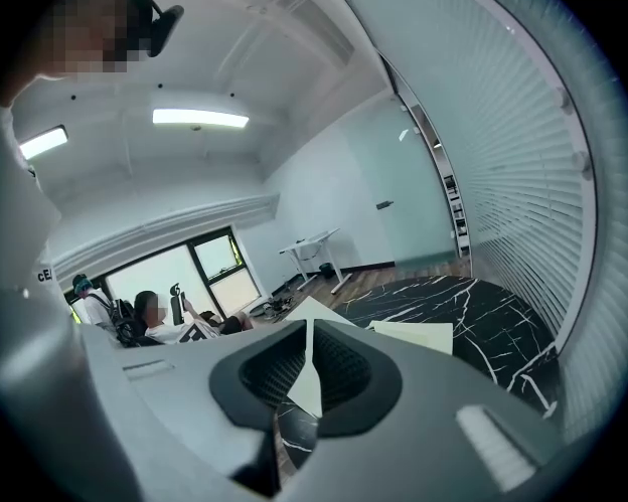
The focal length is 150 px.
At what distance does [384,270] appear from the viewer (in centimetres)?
230.2

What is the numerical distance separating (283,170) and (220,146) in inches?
53.58

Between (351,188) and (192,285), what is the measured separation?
126.83 inches

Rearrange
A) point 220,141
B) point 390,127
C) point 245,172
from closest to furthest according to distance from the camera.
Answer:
point 390,127 → point 220,141 → point 245,172

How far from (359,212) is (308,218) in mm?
1047

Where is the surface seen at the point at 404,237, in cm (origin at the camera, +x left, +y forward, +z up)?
(-123.2, 191.4, 17.3)

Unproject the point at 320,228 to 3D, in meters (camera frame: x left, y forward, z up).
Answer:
(-0.122, 2.819, 0.413)

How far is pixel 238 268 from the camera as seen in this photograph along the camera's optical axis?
118.85 inches

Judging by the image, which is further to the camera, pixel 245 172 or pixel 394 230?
pixel 245 172

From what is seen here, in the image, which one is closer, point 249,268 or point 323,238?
point 323,238

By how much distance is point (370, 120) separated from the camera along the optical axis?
1.549 m

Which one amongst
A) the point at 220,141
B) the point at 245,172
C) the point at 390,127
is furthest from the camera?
the point at 245,172

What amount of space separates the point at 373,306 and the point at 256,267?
285.7 cm

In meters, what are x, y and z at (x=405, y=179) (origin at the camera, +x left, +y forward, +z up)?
(-1.142, 1.640, 0.886)

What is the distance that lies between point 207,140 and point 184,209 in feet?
4.583

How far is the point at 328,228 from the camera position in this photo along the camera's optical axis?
271.5cm

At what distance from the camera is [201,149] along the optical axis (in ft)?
6.962

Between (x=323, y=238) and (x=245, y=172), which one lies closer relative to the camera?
(x=323, y=238)

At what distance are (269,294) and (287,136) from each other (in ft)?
10.687

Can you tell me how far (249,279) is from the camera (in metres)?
3.174

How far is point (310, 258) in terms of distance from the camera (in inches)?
127.34

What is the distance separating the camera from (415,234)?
1.821 m

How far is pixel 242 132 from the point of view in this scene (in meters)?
2.286
